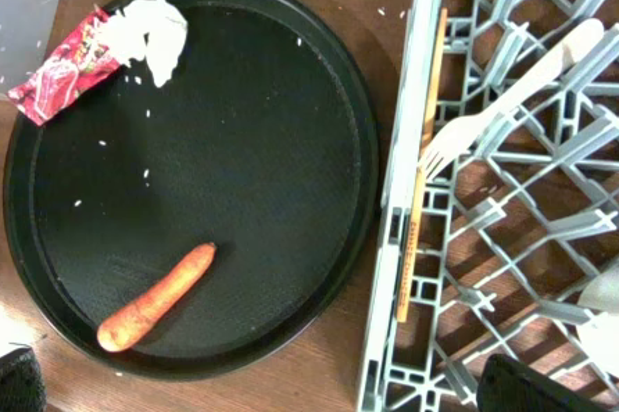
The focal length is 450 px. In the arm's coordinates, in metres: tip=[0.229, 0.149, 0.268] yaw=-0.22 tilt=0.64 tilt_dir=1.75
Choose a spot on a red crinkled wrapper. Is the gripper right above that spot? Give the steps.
Red crinkled wrapper: at (81, 64)
Spot straight below the gripper: (353, 306)
Error right in the image ≈ -0.246 m
Error up in the image ≈ 0.225 m
Image right, in the arm's axes = (cos(yaw), sin(yaw)) = (cos(-0.22), sin(-0.22)) = (0.976, -0.218)
Image up, in the arm's axes = (-sin(yaw), cos(yaw)) = (0.218, 0.976)
Move = error right × image right + error up × image up = -0.246 × (0.976, -0.218) + 0.225 × (0.218, 0.976) = (-0.191, 0.273) m
Target = tip + move = (0.229, 0.149) + (-0.191, 0.273) = (0.038, 0.422) m
Length of the move = √((-0.191)² + 0.273²) = 0.333 m
Lined up (within 0.02 m)? 0.333 ≥ 0.02, so no
